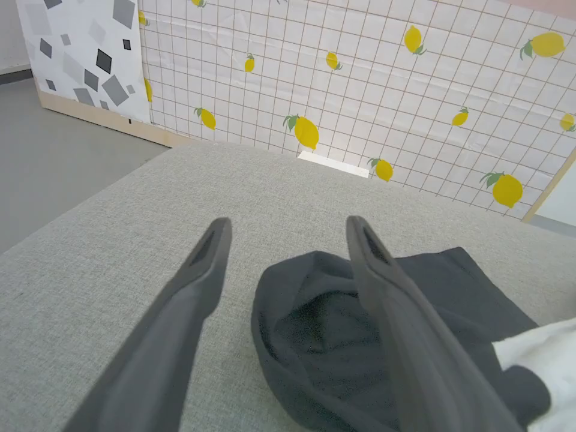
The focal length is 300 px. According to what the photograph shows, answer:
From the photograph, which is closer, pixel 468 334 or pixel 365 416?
pixel 365 416

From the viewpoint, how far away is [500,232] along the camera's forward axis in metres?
0.352

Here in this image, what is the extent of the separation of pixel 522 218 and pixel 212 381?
3.285 feet

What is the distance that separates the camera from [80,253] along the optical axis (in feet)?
0.771

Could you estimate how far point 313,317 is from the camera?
217mm

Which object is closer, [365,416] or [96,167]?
[365,416]

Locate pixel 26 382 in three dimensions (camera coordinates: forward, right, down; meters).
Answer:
(0.158, -0.148, 0.095)

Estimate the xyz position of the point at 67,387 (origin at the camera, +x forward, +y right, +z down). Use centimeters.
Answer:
(15.9, -12.4, 9.7)

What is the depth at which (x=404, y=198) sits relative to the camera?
37.9cm

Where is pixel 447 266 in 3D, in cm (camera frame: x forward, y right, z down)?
(26.8, 14.2, 4.4)

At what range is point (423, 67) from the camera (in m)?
0.729

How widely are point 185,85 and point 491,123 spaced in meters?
0.894

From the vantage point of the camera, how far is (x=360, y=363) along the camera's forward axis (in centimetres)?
19.5

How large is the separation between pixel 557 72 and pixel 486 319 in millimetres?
747

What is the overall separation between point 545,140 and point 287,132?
683mm

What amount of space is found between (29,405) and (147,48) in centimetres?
103.4

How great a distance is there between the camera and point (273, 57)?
813 mm

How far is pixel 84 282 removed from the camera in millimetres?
214

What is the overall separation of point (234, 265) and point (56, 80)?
1326mm

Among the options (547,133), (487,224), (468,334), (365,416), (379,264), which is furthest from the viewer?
(547,133)

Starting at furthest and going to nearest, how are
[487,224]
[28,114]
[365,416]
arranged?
1. [28,114]
2. [487,224]
3. [365,416]

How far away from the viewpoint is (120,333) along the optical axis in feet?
0.617
